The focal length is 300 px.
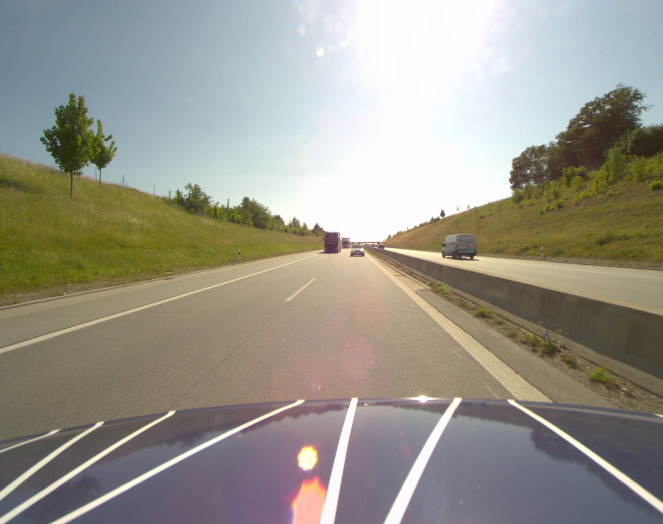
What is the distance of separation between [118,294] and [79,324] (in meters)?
5.30

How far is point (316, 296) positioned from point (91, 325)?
18.2ft

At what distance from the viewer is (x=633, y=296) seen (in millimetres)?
8413

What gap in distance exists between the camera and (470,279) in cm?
794

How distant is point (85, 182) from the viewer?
95.5 feet

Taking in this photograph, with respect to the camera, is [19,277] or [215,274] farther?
[215,274]

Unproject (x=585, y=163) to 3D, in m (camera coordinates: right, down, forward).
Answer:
(57.19, -22.10, 62.92)

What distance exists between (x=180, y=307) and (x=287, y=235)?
66.0m

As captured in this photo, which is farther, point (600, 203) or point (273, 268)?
point (600, 203)

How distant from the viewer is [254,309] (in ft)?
27.5

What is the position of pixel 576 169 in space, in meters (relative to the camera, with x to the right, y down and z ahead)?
(49.21, -18.52, 56.33)

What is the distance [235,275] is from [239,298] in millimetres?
7921

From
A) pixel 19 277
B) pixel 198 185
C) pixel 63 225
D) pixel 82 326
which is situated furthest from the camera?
pixel 198 185

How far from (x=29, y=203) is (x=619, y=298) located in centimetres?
2585

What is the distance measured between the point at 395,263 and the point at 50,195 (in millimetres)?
23433

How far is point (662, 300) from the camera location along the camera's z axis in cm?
786

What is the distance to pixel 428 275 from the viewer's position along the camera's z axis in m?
12.9

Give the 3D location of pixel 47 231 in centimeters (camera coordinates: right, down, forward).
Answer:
(-1353, -150, 1573)

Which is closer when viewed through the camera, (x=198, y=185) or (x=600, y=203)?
(x=600, y=203)

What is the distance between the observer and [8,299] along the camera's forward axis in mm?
10504

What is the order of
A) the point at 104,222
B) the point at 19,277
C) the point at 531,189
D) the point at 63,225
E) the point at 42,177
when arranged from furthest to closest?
1. the point at 531,189
2. the point at 42,177
3. the point at 104,222
4. the point at 63,225
5. the point at 19,277

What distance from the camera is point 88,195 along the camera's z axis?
26.0m

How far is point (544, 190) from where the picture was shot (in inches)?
2684
